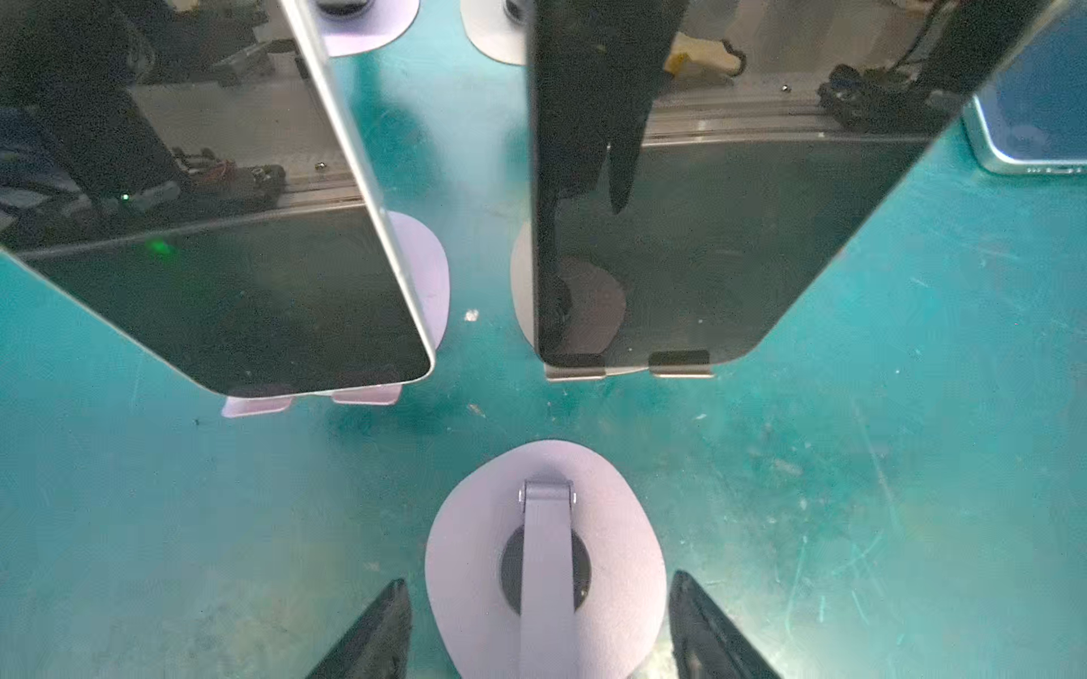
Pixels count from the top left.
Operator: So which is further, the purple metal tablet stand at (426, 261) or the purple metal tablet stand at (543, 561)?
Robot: the purple metal tablet stand at (426, 261)
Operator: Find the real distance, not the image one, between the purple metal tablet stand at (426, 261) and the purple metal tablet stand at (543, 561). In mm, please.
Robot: about 124 mm
